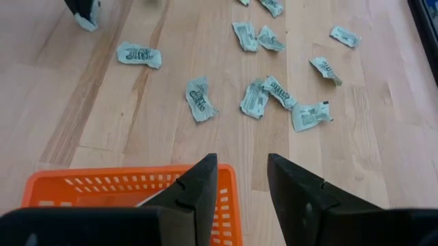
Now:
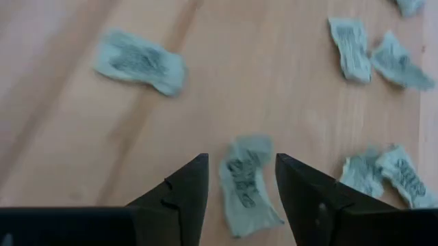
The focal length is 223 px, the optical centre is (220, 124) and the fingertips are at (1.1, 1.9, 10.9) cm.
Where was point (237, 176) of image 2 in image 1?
[195, 98]
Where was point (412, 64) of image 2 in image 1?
[277, 39]
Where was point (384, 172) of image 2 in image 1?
[264, 88]
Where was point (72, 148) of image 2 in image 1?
[116, 96]
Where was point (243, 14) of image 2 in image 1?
[186, 26]
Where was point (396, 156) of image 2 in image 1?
[270, 81]
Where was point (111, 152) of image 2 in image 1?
[134, 97]
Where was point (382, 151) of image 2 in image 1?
[264, 80]
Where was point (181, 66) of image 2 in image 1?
[159, 54]
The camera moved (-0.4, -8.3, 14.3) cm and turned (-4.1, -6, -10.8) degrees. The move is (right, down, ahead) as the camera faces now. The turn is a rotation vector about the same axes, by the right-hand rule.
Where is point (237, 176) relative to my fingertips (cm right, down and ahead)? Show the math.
Same point in image 1: (195, 98)
Lens distortion: small
With the camera's turn undone = (195, 98) rotated by (4.1, 6, 10.8) degrees = (225, 80)
Shift in y = 80 − 176 = -96 px
Pixels from centre = 80 − 124 = -44 px
Depth = (focal length × move down − pixels from centre × move ahead) ÷ shift = (223 × (-8.3) − (-44) × 14.3) ÷ (-96) = (-1850.9 − (-629.2)) ÷ (-96) = -1221.7 ÷ (-96) = 12.7 cm
Right of the camera = (x − centre x) × depth ÷ focal length = (237 − 220) × 12.7 ÷ 223 = 1.0 cm
Down from the camera = (y − centre y) × depth ÷ focal length = (176 − 124) × 12.7 ÷ 223 = 3.0 cm
Offset = (right, down, depth) − fingertips = (1.0, 3.0, 12.7) − (1.1, 1.9, 10.9) = (-0.1, 1.1, 1.8) cm
Is that point where the fingertips would close? maybe
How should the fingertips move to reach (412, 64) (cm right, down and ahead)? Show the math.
Same point in image 1: (277, 39)
Lens distortion: small
With the camera's turn undone = (277, 39) rotated by (4.1, 6, 10.8) degrees = (322, 32)
Shift in x = 322 − 412 = -90 px
Pixels from centre = 322 − 220 = 102 px
Depth = (focal length × move right − pixels from centre × move ahead) ÷ shift = (223 × (-0.4) − 102 × 14.3) ÷ (-90) = (-89.2 − 1458.6) ÷ (-90) = -1547.8 ÷ (-90) = 17.2 cm
Right of the camera ≈ 15.0 cm
Down from the camera ≈ -4.7 cm
Offset = (right, down, depth) − fingertips = (15.0, -4.7, 17.2) − (1.1, 1.9, 10.9) = (13.9, -6.6, 6.3) cm
Is that point where the fingertips would close? no
